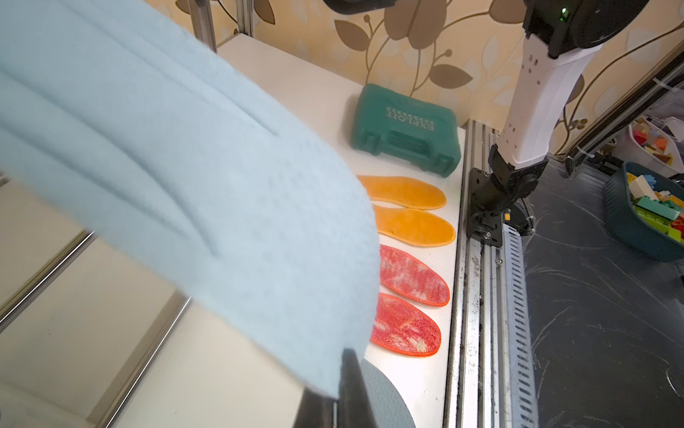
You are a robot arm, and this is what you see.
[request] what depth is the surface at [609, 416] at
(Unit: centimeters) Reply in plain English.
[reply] Seen from the camera, the surface at [609, 416] lies at a depth of 39.0 cm.
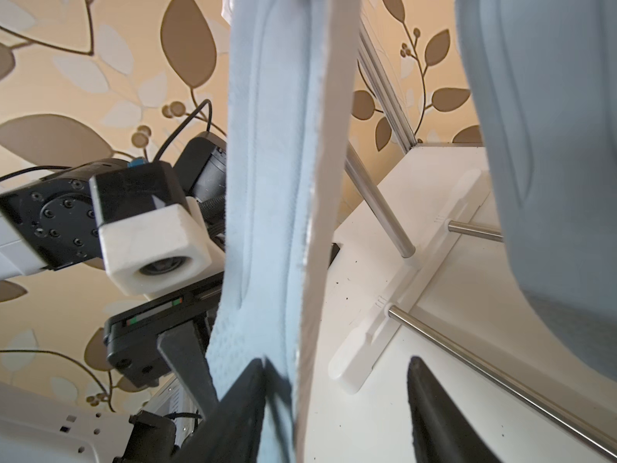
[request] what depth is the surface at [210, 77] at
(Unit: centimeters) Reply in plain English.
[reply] Seen from the camera, the surface at [210, 77] lies at a depth of 55.6 cm.
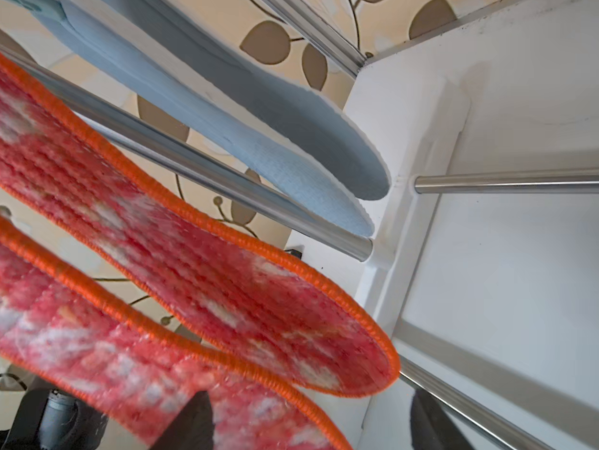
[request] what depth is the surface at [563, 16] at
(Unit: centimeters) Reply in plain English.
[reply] Seen from the camera, the surface at [563, 16] lies at a depth of 28.8 cm.
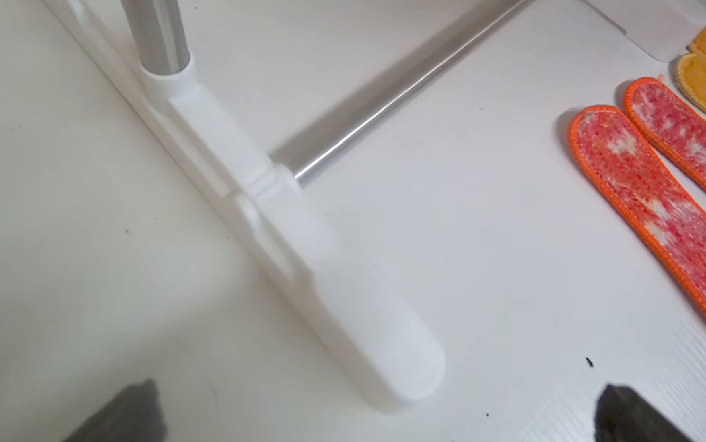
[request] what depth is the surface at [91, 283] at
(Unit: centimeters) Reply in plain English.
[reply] Seen from the camera, the surface at [91, 283] lies at a depth of 23.6 cm.
